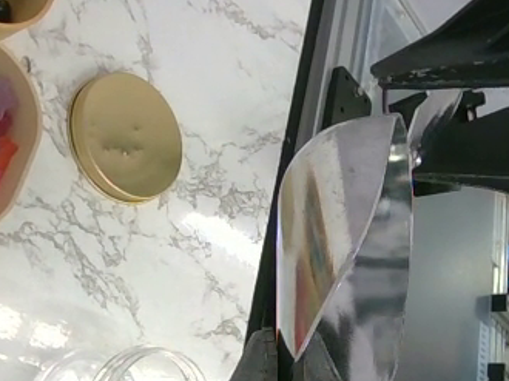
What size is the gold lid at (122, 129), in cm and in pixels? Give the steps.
Actual span ~ 8.1 cm
Edges: (102, 76), (149, 200)
Apparent span = sqrt((149 - 102)**2 + (200 - 76)**2) = 133 px
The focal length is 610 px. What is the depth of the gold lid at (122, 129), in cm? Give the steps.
Distance = focal length * actual span / apparent span = 610 * 8.1 / 133 = 37.2 cm
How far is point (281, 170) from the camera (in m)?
0.538
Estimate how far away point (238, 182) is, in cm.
48.8
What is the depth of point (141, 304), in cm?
39.6
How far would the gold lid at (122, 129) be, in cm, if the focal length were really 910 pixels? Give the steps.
Distance = focal length * actual span / apparent span = 910 * 8.1 / 133 = 55.4 cm
